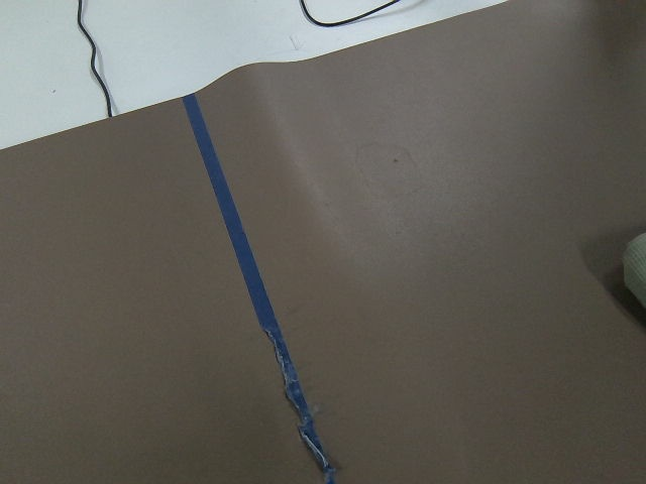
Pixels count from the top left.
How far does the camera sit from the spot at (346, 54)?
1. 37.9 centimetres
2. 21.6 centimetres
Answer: 1. 37.9 centimetres
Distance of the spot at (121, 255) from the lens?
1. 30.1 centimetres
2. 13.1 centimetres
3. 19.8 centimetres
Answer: 1. 30.1 centimetres
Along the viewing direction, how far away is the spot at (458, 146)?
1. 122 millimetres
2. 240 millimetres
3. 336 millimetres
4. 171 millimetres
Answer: 3. 336 millimetres
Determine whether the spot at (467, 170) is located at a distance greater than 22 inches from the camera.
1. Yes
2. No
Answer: 2. No
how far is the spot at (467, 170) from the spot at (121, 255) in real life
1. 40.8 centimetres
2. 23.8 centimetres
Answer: 2. 23.8 centimetres
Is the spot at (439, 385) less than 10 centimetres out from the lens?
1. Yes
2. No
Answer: 2. No
